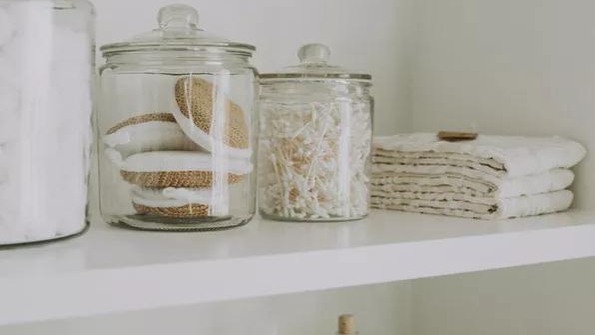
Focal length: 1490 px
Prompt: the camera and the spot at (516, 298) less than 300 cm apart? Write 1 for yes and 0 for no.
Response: 1

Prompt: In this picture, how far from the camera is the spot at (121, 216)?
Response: It's about 135.3 cm away.

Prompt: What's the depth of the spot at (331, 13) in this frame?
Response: I'd say 167.0 cm.

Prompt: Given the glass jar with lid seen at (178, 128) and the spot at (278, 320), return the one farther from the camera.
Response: The spot at (278, 320) is further.

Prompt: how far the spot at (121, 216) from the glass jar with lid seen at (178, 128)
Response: Roughly 9.6 cm.

